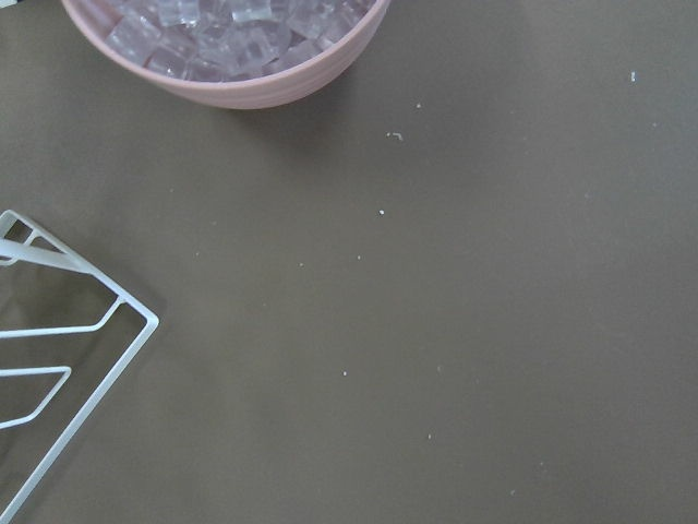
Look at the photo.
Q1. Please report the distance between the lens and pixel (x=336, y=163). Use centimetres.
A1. 34.6 cm

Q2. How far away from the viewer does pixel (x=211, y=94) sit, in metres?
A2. 0.253 m

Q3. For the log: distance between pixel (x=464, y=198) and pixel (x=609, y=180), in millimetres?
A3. 95 mm

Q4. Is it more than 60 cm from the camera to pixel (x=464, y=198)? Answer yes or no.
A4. no

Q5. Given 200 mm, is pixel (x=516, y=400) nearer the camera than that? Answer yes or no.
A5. no

